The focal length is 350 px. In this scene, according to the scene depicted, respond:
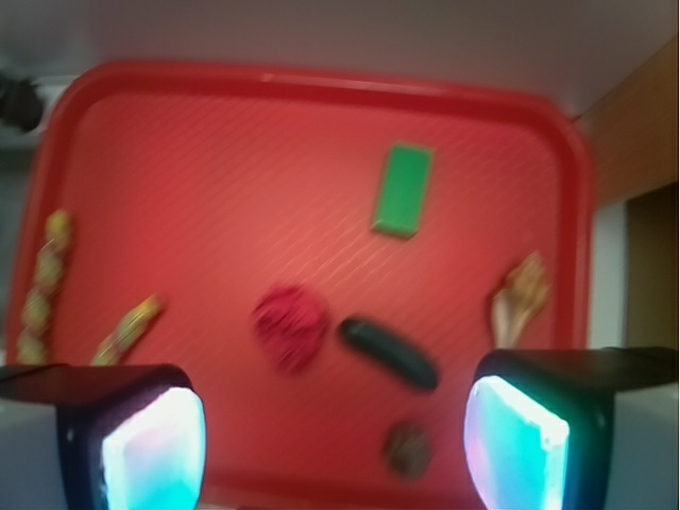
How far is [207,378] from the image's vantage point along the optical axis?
0.263 metres

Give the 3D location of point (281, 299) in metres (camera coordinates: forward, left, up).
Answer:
(0.250, 0.030, -0.028)

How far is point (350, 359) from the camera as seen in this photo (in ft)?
0.863

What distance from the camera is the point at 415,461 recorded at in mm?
233

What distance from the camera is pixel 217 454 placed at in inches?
10.06

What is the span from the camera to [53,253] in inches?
10.77

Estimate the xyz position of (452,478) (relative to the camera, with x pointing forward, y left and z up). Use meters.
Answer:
(0.251, -0.096, -0.163)

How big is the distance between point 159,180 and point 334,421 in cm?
23.5

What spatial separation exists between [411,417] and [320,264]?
0.437 ft

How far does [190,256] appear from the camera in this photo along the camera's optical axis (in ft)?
0.901

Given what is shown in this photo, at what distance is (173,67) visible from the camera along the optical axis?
0.289 metres

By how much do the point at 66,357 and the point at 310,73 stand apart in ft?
0.995

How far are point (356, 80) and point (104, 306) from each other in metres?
0.270

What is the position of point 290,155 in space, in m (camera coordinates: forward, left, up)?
(0.281, 0.026, 0.084)

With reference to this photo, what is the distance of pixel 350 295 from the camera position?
26.8 cm

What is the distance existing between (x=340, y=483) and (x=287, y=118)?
0.943ft

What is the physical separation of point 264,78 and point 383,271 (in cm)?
18.3

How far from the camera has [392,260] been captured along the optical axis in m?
0.271
